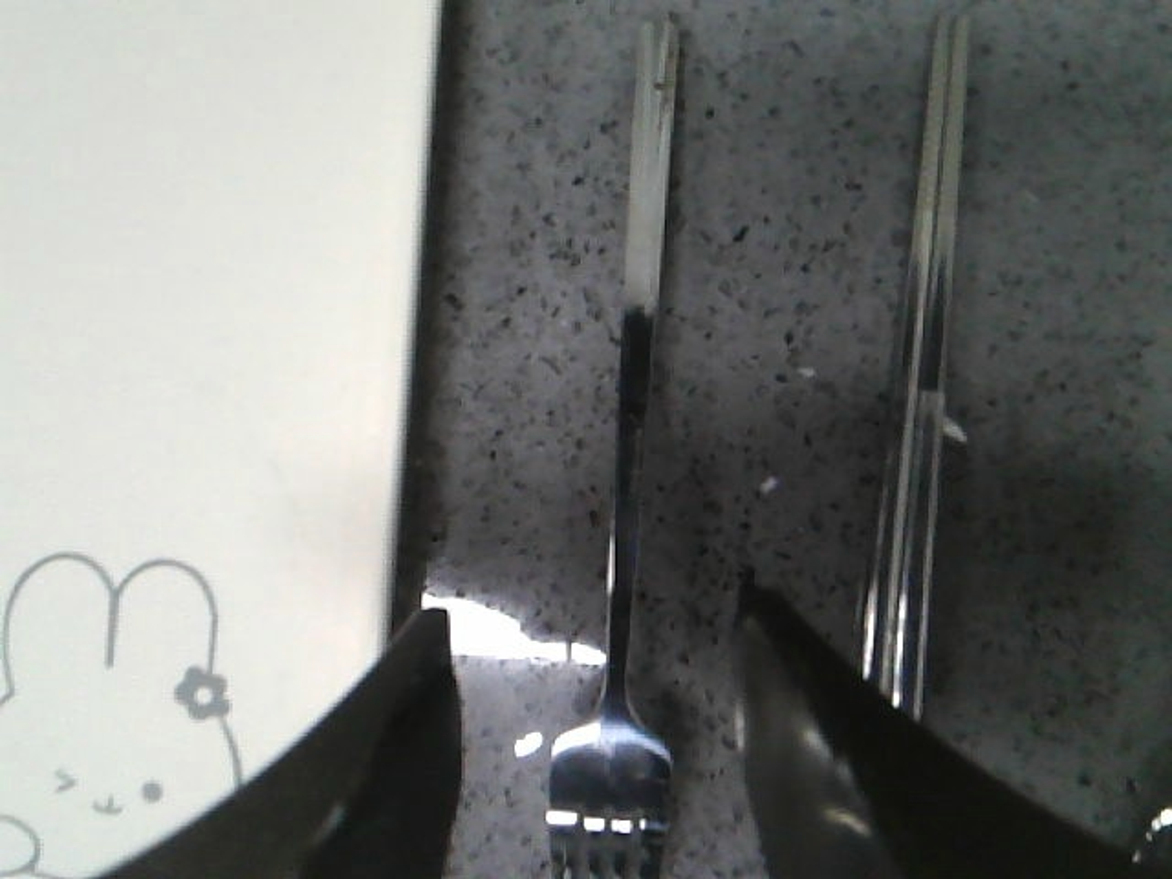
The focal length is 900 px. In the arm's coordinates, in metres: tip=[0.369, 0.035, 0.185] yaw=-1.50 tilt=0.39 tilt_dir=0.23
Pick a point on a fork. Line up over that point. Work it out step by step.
Fork: pixel (612, 764)
Where the gripper would land: (623, 583)
Gap right in the image: about -0.003 m
Gap up in the image: about -0.034 m
Image right, in the arm's axes = (cos(yaw), sin(yaw)) = (cos(-1.50), sin(-1.50)) = (0.071, -0.997)
Image up, in the arm's axes = (-sin(yaw), cos(yaw)) = (0.997, 0.071)
Move = gap right * image right + gap up * image up = -0.003 * (0.071, -0.997) + (-0.034) * (0.997, 0.071) = (-0.034, 0.001) m
Target = tip + move = (0.369, 0.035) + (-0.034, 0.001) = (0.335, 0.036) m
Distance to move = sqrt((-0.034)^2 + 0.001^2) = 0.034 m
Lined up already (within 0.02 m)? 0.034 >= 0.02, so no
